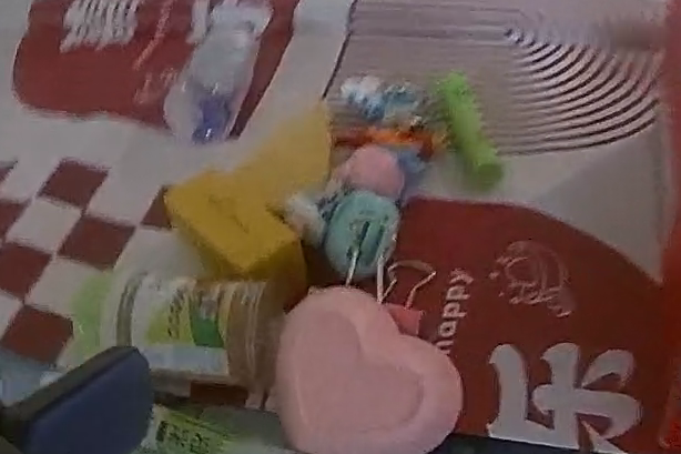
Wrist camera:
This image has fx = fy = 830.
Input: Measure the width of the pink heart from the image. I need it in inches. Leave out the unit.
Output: 2.8
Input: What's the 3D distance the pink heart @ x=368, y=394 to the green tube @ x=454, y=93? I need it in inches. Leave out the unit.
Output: 8.2
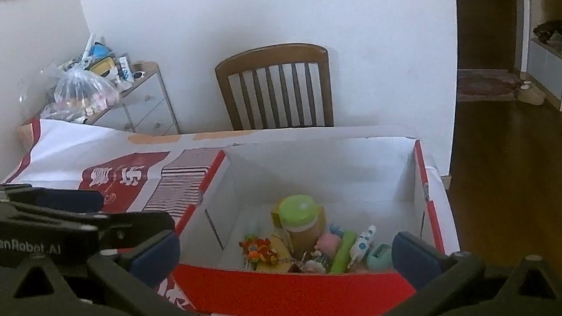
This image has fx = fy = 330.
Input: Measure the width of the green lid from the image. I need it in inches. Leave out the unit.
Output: 1.8
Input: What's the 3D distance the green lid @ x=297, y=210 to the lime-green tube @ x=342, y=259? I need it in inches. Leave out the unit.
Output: 3.1
